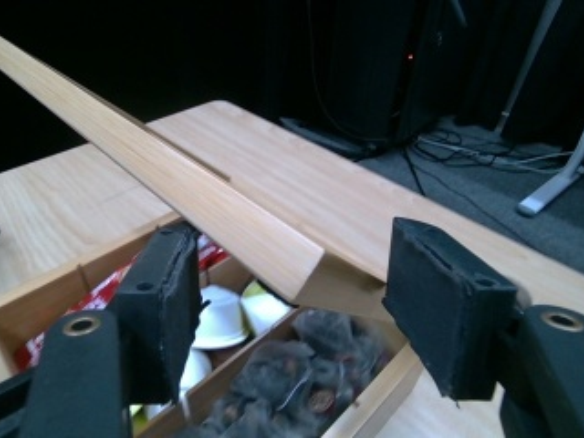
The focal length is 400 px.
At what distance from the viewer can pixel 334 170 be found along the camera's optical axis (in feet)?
1.82

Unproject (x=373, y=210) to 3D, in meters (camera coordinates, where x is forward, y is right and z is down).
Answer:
(0.489, 0.097, -0.010)

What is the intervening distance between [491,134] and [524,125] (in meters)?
0.17

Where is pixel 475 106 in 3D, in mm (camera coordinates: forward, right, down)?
(2100, 932, -574)

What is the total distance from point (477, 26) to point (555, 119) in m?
0.57

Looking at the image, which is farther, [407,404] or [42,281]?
[407,404]

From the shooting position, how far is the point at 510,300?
70 mm

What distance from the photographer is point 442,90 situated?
1.89 metres

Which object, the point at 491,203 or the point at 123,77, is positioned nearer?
the point at 123,77

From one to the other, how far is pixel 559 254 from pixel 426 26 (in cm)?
92.1

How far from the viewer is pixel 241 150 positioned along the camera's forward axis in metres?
0.58

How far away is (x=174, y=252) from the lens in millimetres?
81

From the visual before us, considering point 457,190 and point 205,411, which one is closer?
point 205,411

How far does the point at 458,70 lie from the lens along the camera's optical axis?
192.6cm

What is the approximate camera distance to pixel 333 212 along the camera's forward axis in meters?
0.48

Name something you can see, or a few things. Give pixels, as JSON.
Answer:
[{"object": "lid", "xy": [276, 247]}]

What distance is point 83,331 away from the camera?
61 millimetres

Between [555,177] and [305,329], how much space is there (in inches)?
72.07
